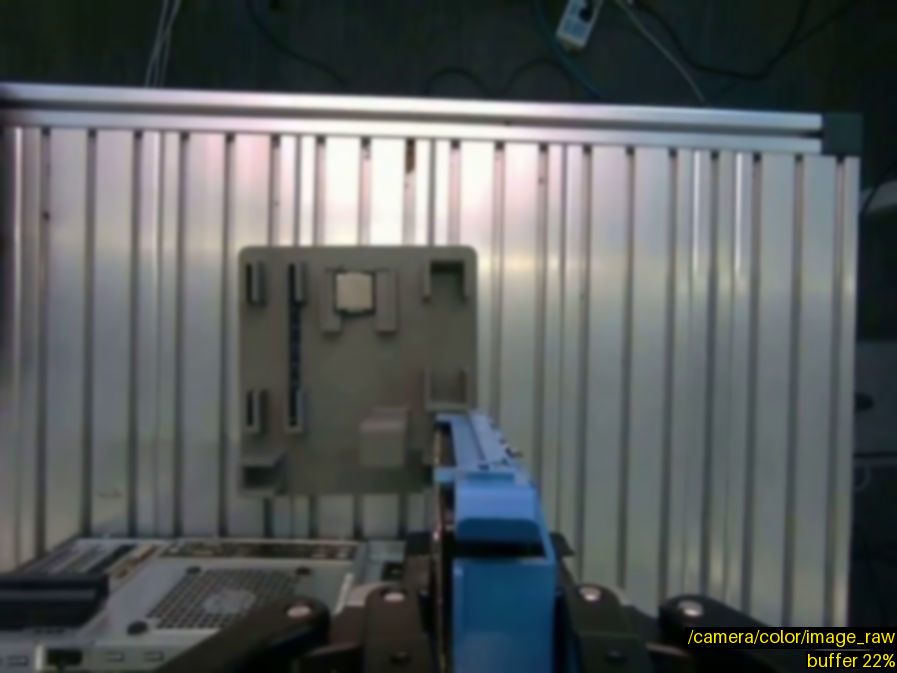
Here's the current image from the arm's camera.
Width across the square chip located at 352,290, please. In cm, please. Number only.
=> 3.2
